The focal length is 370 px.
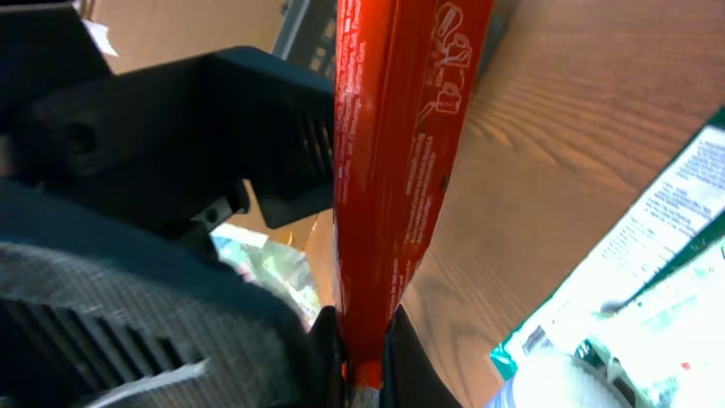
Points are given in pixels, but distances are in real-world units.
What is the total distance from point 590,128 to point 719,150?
0.114 m

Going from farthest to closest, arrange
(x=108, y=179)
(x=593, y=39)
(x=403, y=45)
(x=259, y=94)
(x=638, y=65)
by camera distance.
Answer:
1. (x=593, y=39)
2. (x=638, y=65)
3. (x=259, y=94)
4. (x=108, y=179)
5. (x=403, y=45)

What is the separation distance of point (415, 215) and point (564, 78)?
42.0 centimetres

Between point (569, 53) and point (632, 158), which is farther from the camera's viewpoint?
point (569, 53)

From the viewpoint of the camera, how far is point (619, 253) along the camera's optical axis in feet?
0.938

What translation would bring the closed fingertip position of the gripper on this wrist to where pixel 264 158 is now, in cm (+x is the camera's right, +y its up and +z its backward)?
(-3.4, 5.1, -3.8)

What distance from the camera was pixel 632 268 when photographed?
10.75 inches

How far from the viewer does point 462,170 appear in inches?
20.24

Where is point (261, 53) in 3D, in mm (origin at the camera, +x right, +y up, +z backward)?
(-34, 51, -125)

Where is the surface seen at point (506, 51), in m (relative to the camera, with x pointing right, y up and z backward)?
(0.206, 0.211, -0.510)

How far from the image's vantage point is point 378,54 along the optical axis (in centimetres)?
6.3

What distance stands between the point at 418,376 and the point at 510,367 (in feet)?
1.082

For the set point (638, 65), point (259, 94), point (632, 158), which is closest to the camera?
point (259, 94)

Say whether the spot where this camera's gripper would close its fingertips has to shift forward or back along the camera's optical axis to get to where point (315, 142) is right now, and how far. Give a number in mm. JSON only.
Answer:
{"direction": "forward", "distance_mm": 28}

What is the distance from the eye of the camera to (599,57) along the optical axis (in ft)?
1.231

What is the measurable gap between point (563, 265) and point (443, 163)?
1.050 ft

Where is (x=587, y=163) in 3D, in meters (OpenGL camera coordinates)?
(0.218, 0.037, -0.349)

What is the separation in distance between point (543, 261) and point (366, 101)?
0.350 meters

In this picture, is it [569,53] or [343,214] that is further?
[569,53]

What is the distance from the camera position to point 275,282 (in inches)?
41.07

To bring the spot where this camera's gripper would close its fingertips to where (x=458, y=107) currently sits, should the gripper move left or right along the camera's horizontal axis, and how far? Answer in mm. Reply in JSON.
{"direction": "right", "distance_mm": 20}

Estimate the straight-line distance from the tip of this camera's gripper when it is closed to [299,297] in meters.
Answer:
1.016

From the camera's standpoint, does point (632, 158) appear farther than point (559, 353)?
Yes

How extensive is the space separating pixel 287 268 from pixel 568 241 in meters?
0.816

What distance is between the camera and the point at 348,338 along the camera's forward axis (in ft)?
0.257

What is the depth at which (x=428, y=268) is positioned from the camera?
513 millimetres

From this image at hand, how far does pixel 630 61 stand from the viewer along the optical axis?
1.127 ft
